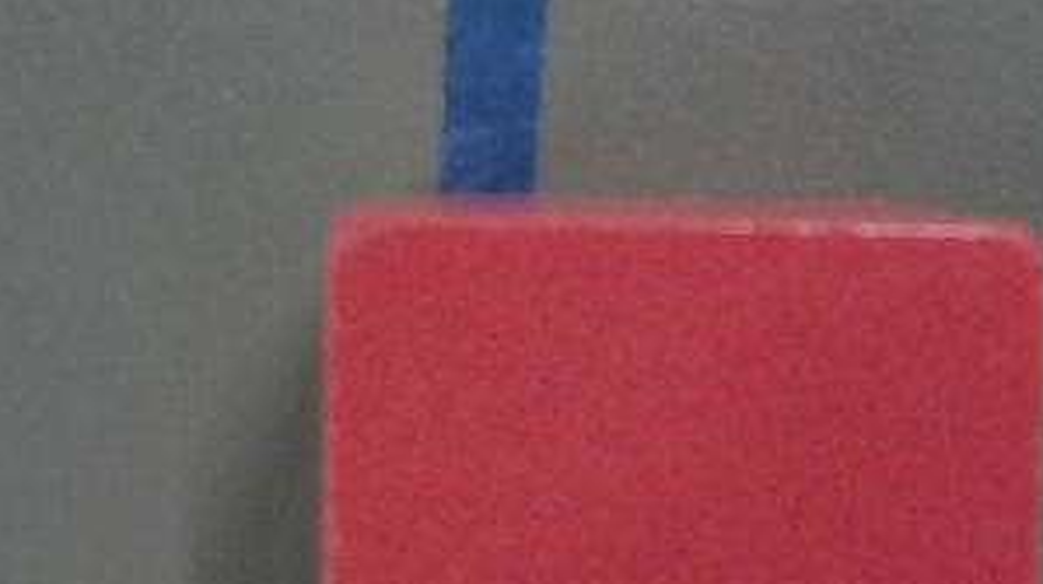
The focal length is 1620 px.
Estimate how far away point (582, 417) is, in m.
0.115
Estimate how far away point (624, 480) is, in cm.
11.5
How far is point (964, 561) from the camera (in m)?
0.115
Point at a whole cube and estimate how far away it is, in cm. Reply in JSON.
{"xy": [680, 554], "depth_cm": 11.5}
